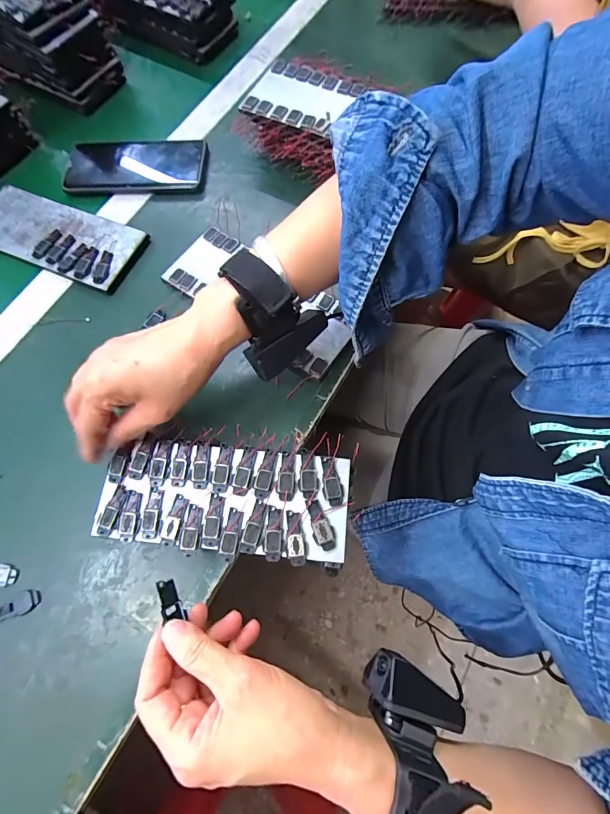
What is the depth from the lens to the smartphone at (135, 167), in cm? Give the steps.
Edges: (66, 168), (206, 166)
Real size across the line of sight ≈ 16.4 cm
Size in the image = √((206 - 66)² + (168 - 166)²) = 140 px
Focal length ≈ 380 px
Distance from the camera = focal length × real size / size in the image = 380 × 16.4 / 140 = 44.5 cm
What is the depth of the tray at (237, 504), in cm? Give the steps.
Edges: (103, 483), (348, 515)
Real size across the line of sight ≈ 20.5 cm
Size in the image = √((348 - 103)² + (515 - 483)²) = 247 px
Distance from the camera = focal length × real size / size in the image = 380 × 20.5 / 247 = 31.5 cm
